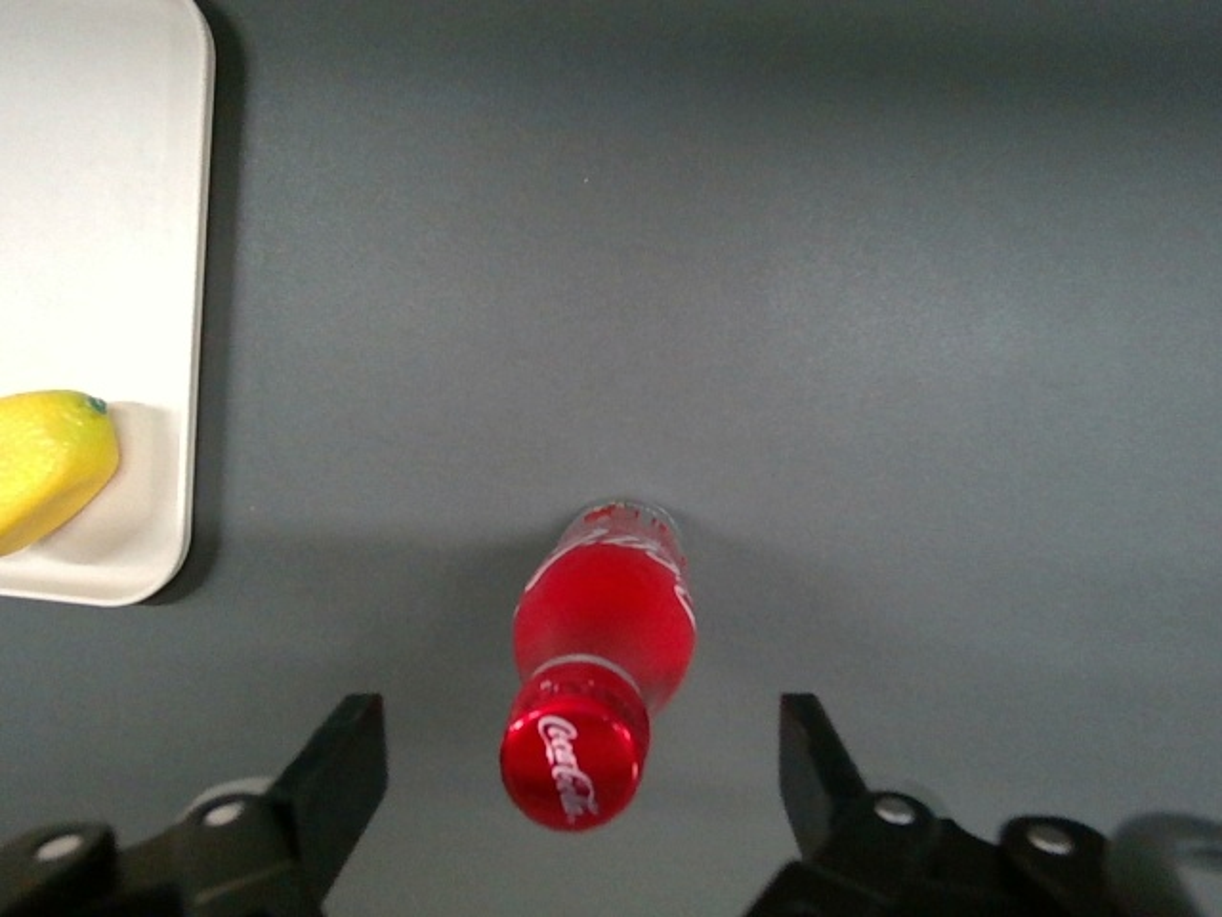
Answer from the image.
**Question:** Find the true width of the cap.
**Answer:** 0.025 meters

**Question:** Who's closer to the camera, the cap or the bottle?
**Answer:** The cap

